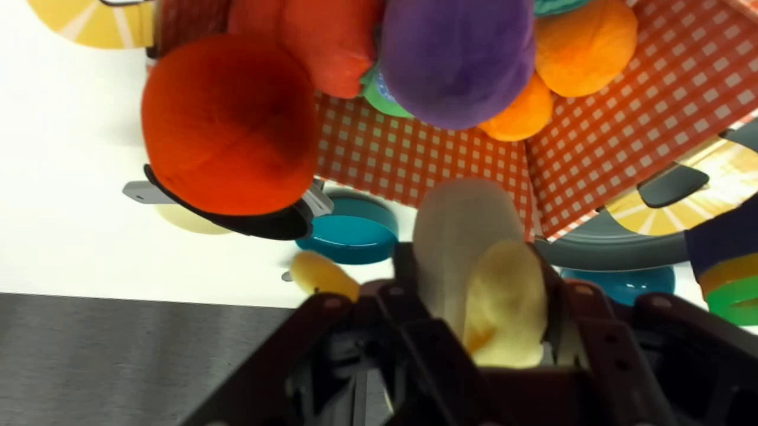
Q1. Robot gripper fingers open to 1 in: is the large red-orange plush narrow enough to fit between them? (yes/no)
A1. no

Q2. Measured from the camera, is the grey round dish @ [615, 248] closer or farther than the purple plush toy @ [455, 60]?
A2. farther

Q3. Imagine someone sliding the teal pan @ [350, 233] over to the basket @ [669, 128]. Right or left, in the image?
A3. right

